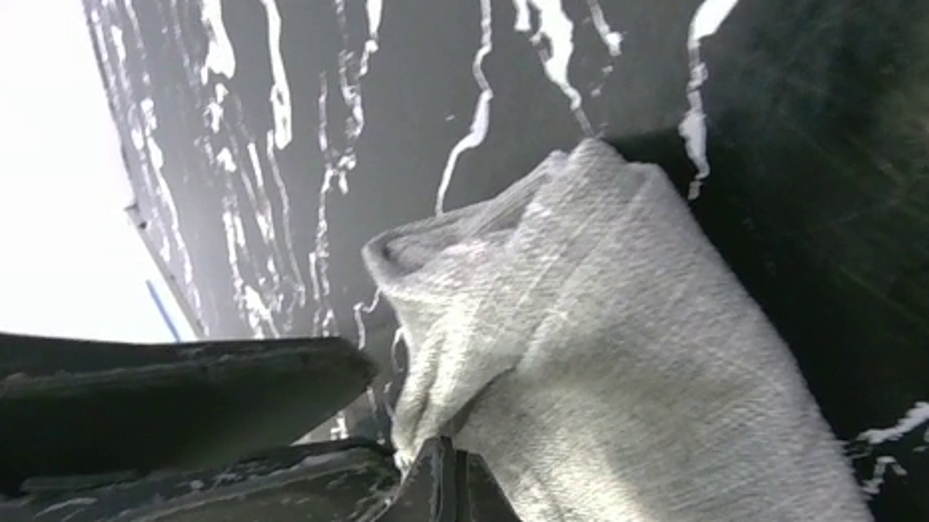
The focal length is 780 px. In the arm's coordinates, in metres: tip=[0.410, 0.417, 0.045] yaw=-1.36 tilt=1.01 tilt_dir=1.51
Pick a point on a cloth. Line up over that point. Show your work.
Cloth: pixel (591, 351)
Going straight down, the gripper lands at: (584, 402)
Gap right in the picture ≈ 0.027 m
Gap up in the picture ≈ 0.040 m
Picture right, in the arm's axes = (cos(yaw), sin(yaw)) = (cos(-1.36), sin(-1.36)) = (0.209, -0.978)
Picture up, in the arm's axes = (-sin(yaw), cos(yaw)) = (0.978, 0.209)
Move = gap right * picture right + gap up * picture up = 0.027 * (0.209, -0.978) + 0.040 * (0.978, 0.209) = (0.045, -0.018) m
New position = tip + move = (0.410, 0.417) + (0.045, -0.018) = (0.455, 0.399) m
Length of the move = sqrt(0.045^2 + (-0.018)^2) = 0.048 m
Lined up before the move (within 0.02 m)? 0.048 >= 0.02, so no
